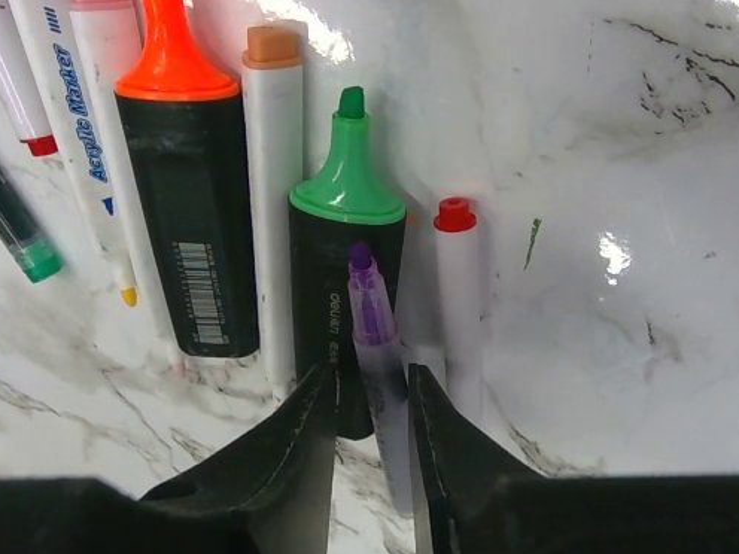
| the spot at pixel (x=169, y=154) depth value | 13.4 centimeters. |
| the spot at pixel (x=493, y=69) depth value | 12.0 centimeters. |
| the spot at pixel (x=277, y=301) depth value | 15.3 centimeters. |
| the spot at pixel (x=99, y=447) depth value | 23.0 centimeters. |
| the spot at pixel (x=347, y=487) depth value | 19.9 centimeters. |
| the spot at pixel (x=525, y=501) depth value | 3.3 centimeters. |
